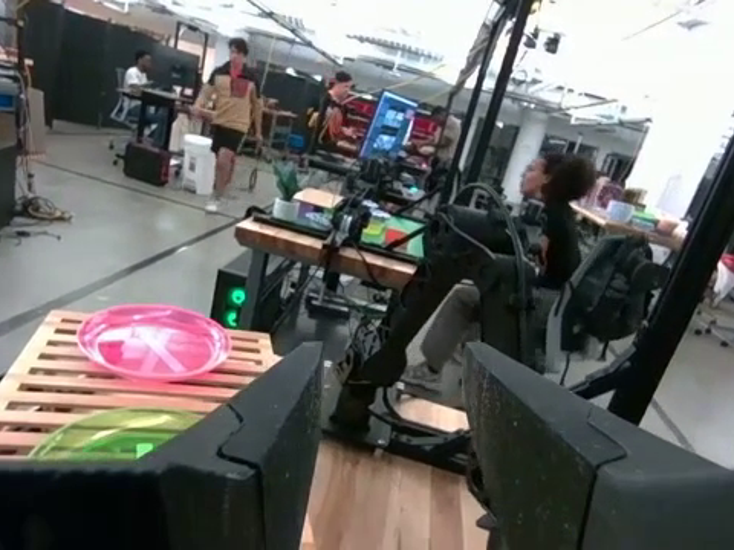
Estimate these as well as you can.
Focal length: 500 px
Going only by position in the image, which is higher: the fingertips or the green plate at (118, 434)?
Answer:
The fingertips.
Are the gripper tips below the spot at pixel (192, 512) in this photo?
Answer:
No.
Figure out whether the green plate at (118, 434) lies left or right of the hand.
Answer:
Left.
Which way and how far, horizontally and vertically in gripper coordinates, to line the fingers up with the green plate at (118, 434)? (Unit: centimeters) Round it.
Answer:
Left 21 centimeters / down 20 centimeters.
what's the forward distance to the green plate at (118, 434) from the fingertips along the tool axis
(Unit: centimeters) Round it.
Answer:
24 centimeters.
